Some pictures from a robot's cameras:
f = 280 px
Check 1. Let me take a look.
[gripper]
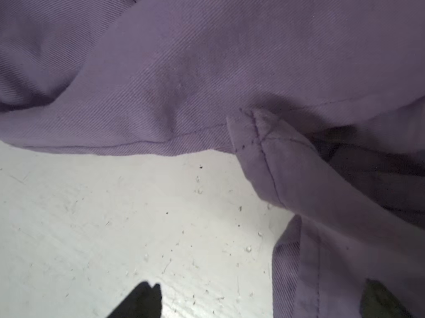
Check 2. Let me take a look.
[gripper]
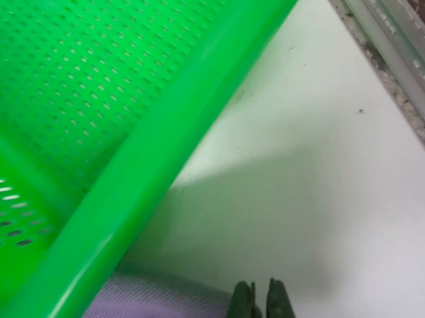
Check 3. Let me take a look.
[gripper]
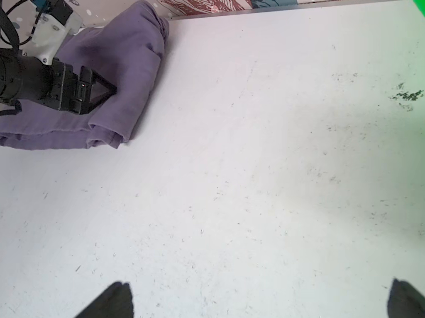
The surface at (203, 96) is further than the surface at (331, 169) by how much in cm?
14.4
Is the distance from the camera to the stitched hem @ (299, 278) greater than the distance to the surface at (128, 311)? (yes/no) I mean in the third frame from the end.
Yes.
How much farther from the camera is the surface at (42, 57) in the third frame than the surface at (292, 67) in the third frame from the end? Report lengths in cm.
29.8
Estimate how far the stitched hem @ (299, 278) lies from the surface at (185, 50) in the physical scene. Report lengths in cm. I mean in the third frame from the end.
13.1
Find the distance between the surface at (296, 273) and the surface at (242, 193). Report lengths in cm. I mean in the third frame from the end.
5.6
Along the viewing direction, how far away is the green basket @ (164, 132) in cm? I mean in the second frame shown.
7.3
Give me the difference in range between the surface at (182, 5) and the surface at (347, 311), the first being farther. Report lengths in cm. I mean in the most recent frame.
34.6
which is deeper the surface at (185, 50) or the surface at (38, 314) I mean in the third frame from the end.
surface at (38, 314)
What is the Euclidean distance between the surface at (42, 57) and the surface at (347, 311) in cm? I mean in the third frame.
48.4
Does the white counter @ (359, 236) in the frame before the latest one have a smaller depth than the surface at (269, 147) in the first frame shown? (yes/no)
No.
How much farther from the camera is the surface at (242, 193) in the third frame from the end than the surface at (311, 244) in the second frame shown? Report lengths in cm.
3.8
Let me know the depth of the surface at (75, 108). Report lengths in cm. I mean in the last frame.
45.8
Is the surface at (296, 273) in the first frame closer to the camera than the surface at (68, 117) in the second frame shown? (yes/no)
Yes.
